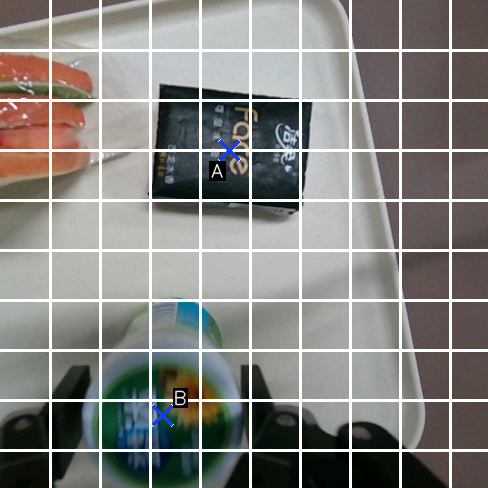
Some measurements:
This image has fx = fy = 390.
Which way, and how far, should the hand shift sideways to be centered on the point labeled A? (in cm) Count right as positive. 2.6
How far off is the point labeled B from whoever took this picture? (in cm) 12.6
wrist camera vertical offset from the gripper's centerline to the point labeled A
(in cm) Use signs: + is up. 9.2
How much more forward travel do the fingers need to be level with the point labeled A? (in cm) 3.8
